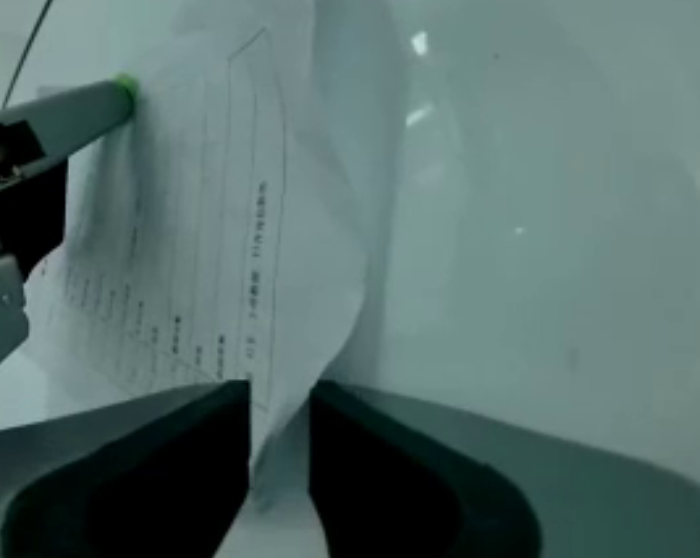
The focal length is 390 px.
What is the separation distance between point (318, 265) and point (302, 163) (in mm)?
33

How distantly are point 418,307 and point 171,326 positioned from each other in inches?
4.22

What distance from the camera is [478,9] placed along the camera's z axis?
0.265 ft

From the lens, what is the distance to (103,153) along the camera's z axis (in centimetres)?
20.4

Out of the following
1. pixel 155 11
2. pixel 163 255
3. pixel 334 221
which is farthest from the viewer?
pixel 155 11

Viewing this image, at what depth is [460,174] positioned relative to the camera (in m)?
0.088

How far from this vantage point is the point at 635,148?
2.64 inches

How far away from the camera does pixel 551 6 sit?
0.072 metres

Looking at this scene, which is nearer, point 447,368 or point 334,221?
point 447,368

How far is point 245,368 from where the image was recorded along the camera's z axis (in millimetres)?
138

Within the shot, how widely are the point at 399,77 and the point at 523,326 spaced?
66 millimetres

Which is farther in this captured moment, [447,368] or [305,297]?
[305,297]

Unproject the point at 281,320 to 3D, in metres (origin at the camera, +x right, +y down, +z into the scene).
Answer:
(-0.022, 0.014, 0.131)

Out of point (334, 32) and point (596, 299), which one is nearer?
point (596, 299)

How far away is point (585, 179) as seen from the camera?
73 mm

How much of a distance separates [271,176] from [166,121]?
7.5 cm

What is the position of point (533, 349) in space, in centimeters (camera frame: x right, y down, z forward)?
(3.7, 1.5, 8.1)

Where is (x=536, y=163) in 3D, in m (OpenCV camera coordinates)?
(0.039, -0.022, 0.078)

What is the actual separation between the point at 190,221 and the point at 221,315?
0.132 ft

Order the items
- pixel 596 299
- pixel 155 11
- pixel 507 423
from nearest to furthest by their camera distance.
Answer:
pixel 596 299
pixel 507 423
pixel 155 11

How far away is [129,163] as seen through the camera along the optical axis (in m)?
0.180

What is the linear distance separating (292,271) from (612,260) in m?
0.089

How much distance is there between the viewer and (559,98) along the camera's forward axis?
0.243 ft
